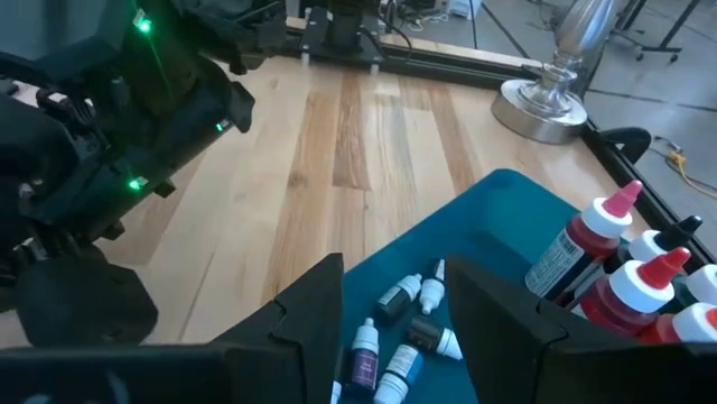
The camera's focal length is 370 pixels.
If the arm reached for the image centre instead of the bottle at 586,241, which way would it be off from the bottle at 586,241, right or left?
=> Left
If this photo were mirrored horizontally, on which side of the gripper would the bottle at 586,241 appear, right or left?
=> Left
